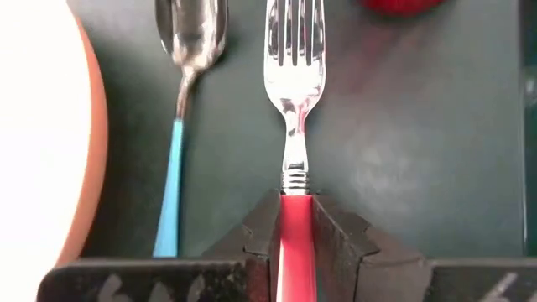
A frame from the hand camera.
* **tool-frame planar TCP move to the blue-handled spoon at pixel column 173, row 168:** left: 2.4 inches, then up: 0.0 inches
* **range to the pink-handled fork at pixel column 294, row 50 from gripper tips:** 2.6 inches
* **TCP to the blue-handled spoon at pixel column 173, row 168 along tool axis:** 1.3 inches
